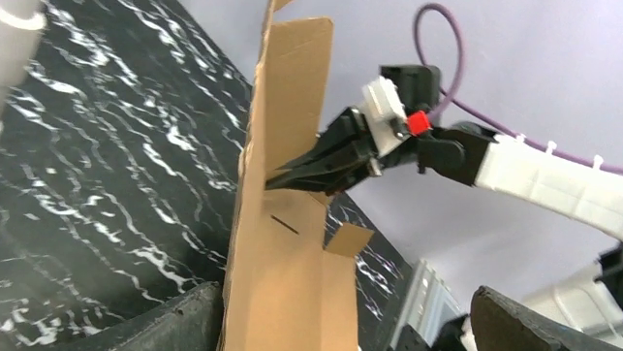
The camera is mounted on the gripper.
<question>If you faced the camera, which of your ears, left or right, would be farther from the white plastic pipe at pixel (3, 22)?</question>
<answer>left</answer>
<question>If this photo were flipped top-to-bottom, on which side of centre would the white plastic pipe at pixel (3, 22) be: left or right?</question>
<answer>left</answer>
